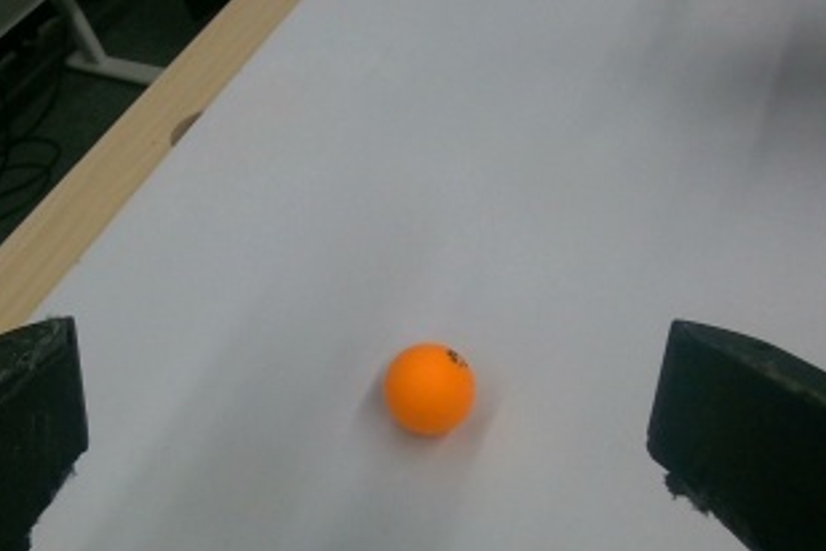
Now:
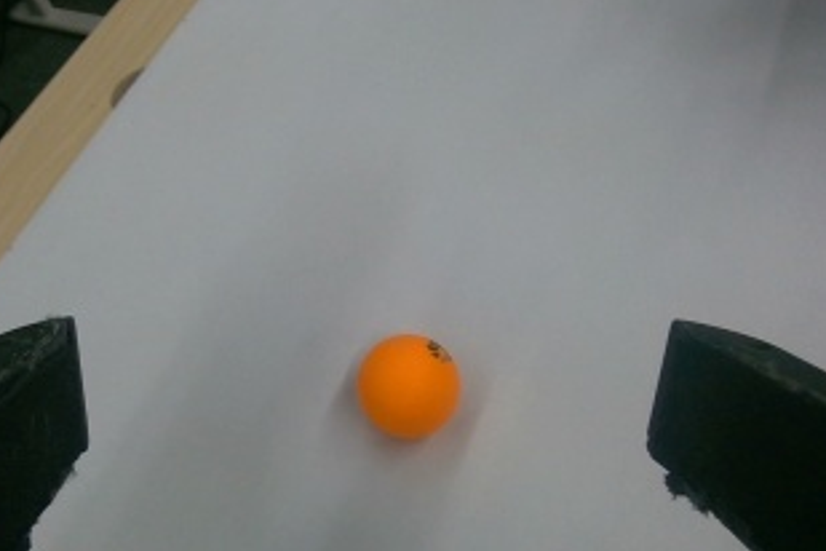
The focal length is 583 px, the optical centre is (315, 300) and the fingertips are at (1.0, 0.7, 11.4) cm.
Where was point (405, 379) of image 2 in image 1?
[426, 382]
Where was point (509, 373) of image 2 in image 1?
[520, 382]
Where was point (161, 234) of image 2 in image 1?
[210, 256]
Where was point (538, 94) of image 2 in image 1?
[554, 140]
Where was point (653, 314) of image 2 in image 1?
[655, 329]
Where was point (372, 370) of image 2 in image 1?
[397, 374]
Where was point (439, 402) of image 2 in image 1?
[456, 403]
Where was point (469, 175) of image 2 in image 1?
[489, 209]
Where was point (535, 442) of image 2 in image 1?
[543, 444]
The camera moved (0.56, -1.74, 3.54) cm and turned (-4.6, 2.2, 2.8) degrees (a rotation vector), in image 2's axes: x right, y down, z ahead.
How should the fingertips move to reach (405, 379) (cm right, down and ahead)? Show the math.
In image 1: (426, 382)
Lens distortion: small
Corrected for the turn = (426, 382) rotated by (4.6, -2.2, -2.8) degrees = (405, 329)
Shift in y = 329 − 379 = -50 px
Pixels from centre = 329 − 300 = 29 px
Depth = (focal length × move down − pixels from centre × move ahead) ÷ shift = (583 × (-1.74) − 29 × 3.54) ÷ (-50) = (-1014.42 − 102.66) ÷ (-50) = -1117.08 ÷ (-50) = 22.3 cm
Right of the camera = (x − centre x) × depth ÷ focal length = (405 − 315) × 22.3 ÷ 583 = 3.4 cm
Down from the camera = (y − centre y) × depth ÷ focal length = (379 − 300) × 22.3 ÷ 583 = 3.0 cm
Offset = (right, down, depth) − fingertips = (3.4, 3.0, 22.3) − (1.0, 0.7, 11.4) = (2.4, 2.3, 10.9) cm
Would the fingertips close on that exact spot? no
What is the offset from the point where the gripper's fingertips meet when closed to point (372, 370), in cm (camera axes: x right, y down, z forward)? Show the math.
In image 1: (397, 374)
Lens distortion: small
Corrected for the turn = (397, 374) rotated by (4.6, -2.2, -2.8) degrees = (376, 323)
Shift in y = 323 − 370 = -47 px
Pixels from centre = 323 − 300 = 23 px
Depth = (focal length × move down − pixels from centre × move ahead) ÷ shift = (583 × (-1.74) − 23 × 3.54) ÷ (-47) = (-1014.42 − 81.42) ÷ (-47) = -1095.84 ÷ (-47) = 23.3 cm
Right of the camera = (x − centre x) × depth ÷ focal length = (372 − 315) × 23.3 ÷ 583 = 2.3 cm
Down from the camera = (y − centre y) × depth ÷ focal length = (370 − 300) × 23.3 ÷ 583 = 2.8 cm
Offset = (right, down, depth) − fingertips = (2.3, 2.8, 23.3) − (1.0, 0.7, 11.4) = (1.3, 2.1, 11.9) cm
Would the fingertips close on that exact spot? no
